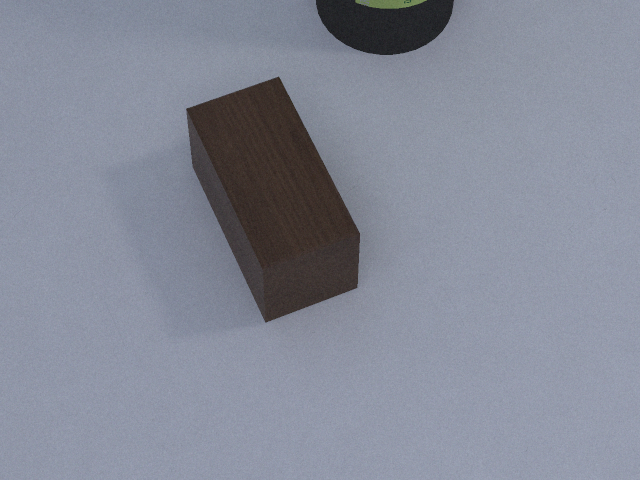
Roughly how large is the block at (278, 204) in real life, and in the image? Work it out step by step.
True span ≈ 11.2 cm
Endpoints: (227, 95), (323, 300)
Span in pixels = √((323 - 227)² + (300 - 95)²) = 226 px
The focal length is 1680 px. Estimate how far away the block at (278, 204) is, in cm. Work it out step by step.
Depth = focal length · true span / span in pixels = 1680 · 11.2 / 226 = 83.3 cm
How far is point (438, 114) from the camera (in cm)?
88.6
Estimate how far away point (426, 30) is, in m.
0.898
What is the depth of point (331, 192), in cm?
79.6
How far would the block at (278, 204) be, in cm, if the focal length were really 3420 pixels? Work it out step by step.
Depth = focal length · true span / span in pixels = 3420 · 11.2 / 226 = 169.5 cm
